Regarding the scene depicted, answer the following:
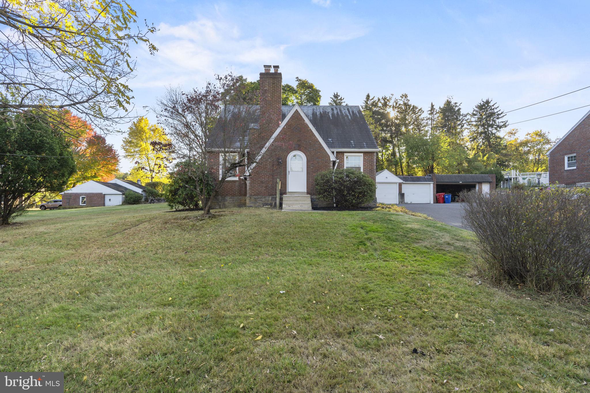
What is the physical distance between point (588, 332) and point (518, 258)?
1422 millimetres

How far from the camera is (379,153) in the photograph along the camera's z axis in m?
45.1

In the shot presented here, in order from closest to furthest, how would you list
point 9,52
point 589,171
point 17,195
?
1. point 9,52
2. point 17,195
3. point 589,171

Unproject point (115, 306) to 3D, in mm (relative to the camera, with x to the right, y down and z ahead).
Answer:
(-2830, 1744, 4109)

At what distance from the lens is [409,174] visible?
42781mm

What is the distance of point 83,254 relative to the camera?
698 centimetres

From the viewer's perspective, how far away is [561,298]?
13.1 ft

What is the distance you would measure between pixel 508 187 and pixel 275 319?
17.9 feet

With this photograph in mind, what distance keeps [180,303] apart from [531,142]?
5187 centimetres

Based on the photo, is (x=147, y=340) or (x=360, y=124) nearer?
(x=147, y=340)

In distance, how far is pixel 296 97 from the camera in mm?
31766

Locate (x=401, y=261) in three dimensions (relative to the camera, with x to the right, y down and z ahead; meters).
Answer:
(2.39, 1.47, 5.83)

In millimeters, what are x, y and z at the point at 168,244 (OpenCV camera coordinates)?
(-3592, 1363, 7410)

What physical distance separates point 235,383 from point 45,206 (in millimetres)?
43814

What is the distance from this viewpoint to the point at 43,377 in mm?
2625

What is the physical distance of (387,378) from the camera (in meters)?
2.49

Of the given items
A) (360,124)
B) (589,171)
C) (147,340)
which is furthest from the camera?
(589,171)

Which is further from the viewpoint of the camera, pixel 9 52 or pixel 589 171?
pixel 589 171

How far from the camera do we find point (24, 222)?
13.2 m

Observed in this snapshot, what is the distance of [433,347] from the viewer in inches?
116

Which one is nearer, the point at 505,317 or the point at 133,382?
the point at 133,382

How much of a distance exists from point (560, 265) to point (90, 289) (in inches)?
313

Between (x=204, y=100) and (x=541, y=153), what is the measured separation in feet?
164
